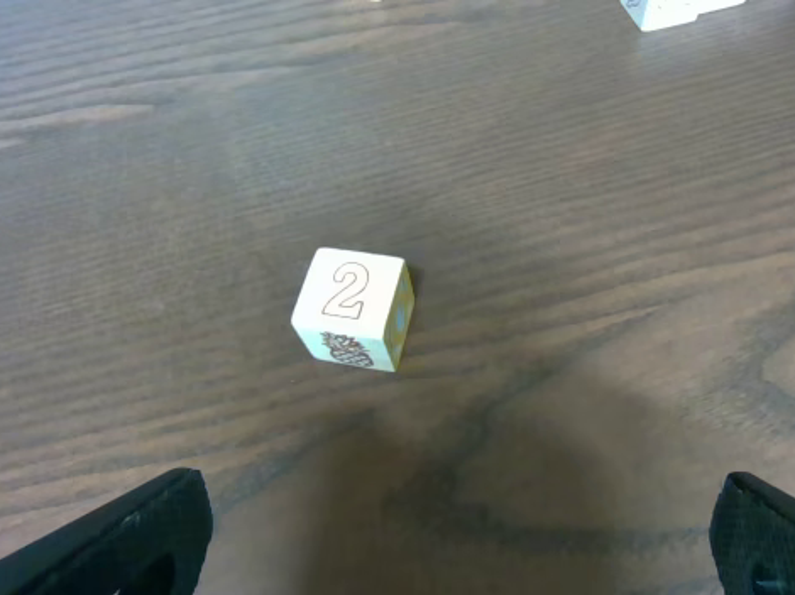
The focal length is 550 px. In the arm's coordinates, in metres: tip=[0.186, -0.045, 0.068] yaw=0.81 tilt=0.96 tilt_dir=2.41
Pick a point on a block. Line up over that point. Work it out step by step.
Block: pixel (356, 298)
Where the gripper would land: (466, 545)
Gap right in the image ≈ -0.033 m
Gap up in the image ≈ 0.069 m
Image right, in the arm's axes = (cos(yaw), sin(yaw)) = (cos(0.81), sin(0.81)) = (0.689, 0.724)
Image up, in the arm's axes = (-sin(yaw), cos(yaw)) = (-0.724, 0.689)
Move = gap right * image right + gap up * image up = -0.033 * (0.689, 0.724) + 0.069 * (-0.724, 0.689) = (-0.073, 0.024) m
New position = tip + move = (0.186, -0.045) + (-0.073, 0.024) = (0.113, -0.021) m
Distance to move = sqrt((-0.073)^2 + 0.024^2) = 0.077 m
Lined up before moving (within 0.02 m)? 0.077 >= 0.02, so no
